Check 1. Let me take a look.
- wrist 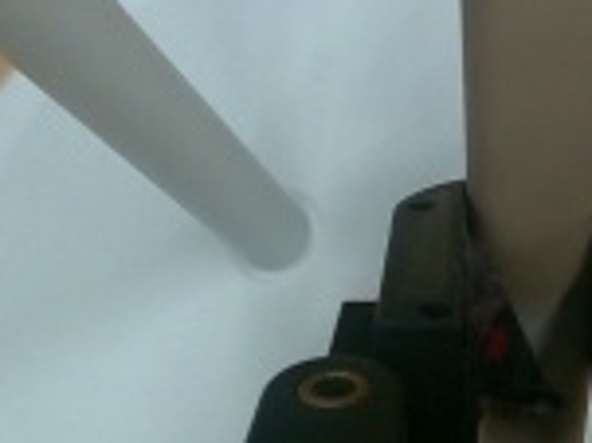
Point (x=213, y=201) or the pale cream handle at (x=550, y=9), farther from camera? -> point (x=213, y=201)
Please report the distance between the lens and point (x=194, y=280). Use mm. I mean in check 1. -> 229 mm
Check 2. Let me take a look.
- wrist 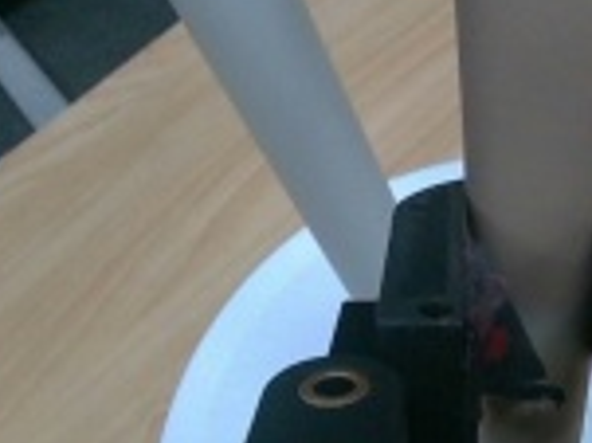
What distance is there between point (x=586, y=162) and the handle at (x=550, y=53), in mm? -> 14 mm
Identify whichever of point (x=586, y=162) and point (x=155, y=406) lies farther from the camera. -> point (x=155, y=406)
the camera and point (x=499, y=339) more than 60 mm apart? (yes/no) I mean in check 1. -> yes
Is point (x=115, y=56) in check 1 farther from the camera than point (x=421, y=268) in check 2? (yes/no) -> yes
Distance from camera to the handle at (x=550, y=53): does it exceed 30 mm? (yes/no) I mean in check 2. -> yes
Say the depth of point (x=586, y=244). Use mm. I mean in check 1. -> 91 mm
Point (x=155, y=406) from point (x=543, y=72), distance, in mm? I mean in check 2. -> 272 mm
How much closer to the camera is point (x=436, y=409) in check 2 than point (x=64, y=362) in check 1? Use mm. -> 157 mm
